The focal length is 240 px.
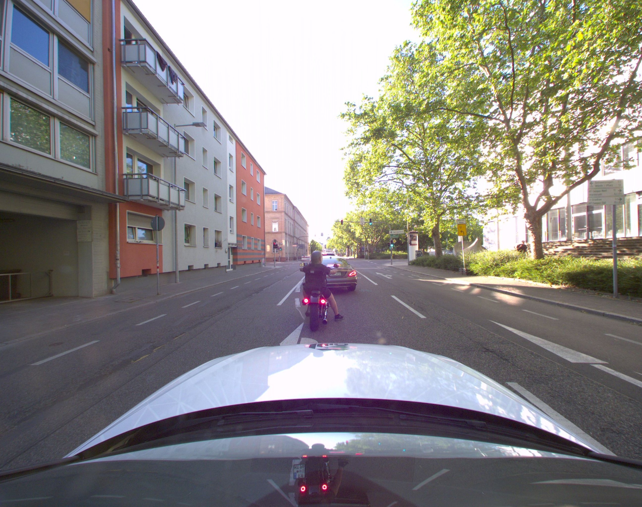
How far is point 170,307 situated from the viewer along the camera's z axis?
25.0ft

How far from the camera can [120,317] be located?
21.5ft

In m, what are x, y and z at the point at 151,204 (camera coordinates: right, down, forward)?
(-8.03, -2.17, 11.11)

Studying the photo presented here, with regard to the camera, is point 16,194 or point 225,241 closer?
point 16,194

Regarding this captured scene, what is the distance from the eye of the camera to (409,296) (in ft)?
27.6

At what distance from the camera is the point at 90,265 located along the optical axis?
8.86 metres

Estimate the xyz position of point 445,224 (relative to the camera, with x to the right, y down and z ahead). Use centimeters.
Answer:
(1322, -298, 2637)

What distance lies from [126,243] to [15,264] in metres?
3.61

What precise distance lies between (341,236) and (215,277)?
62498 mm

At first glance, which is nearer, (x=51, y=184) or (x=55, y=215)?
(x=51, y=184)

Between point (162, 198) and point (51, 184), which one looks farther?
point (162, 198)

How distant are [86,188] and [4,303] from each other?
15.0 feet

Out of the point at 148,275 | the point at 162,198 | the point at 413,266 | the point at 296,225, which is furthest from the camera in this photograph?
the point at 296,225

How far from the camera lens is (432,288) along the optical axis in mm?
10391

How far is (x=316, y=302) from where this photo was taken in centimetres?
454

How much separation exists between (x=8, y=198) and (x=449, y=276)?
18.7m

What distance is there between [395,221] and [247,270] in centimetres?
3523

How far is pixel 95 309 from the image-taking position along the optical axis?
7.36 metres

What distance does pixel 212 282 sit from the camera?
1385 cm

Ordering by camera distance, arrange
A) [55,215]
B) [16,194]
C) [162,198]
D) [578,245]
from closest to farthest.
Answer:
[16,194]
[55,215]
[162,198]
[578,245]

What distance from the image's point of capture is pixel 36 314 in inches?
259

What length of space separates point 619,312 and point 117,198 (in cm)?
1532

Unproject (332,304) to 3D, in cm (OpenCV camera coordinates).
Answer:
(16, 116, 544)
